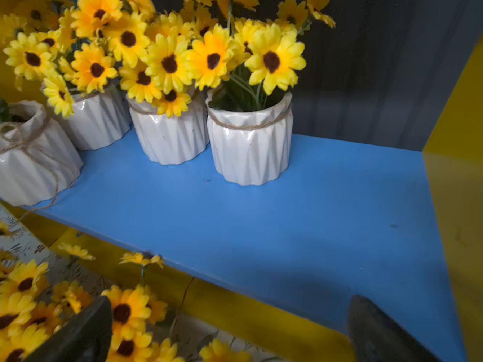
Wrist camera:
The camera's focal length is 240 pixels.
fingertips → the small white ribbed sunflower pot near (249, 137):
6 in
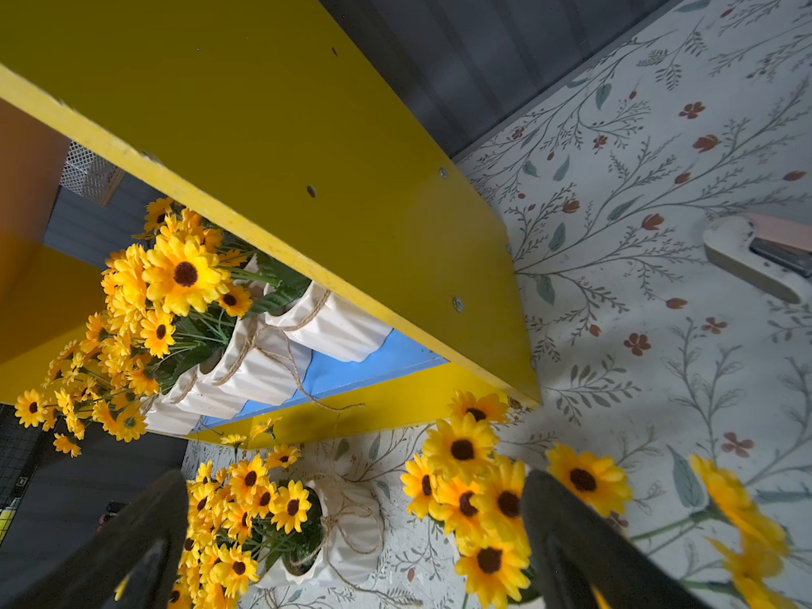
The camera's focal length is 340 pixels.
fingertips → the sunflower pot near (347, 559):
12 in
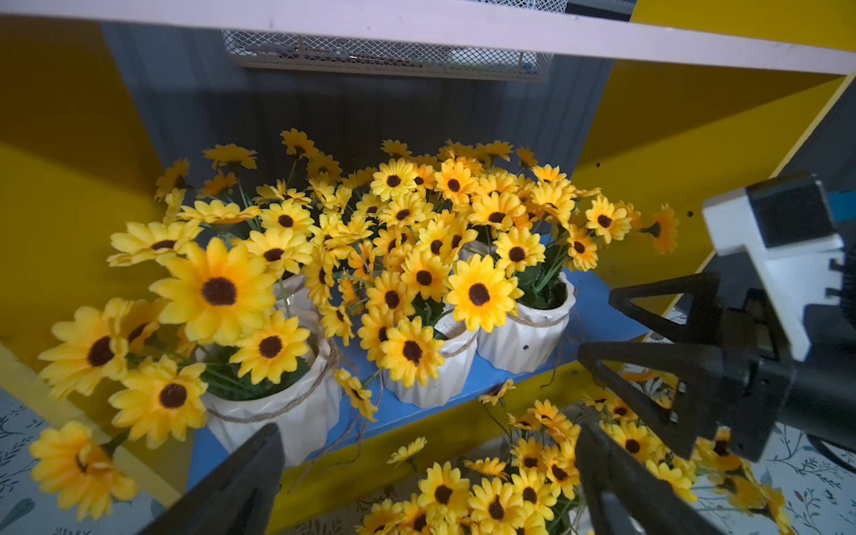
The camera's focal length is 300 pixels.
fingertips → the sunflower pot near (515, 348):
8 in
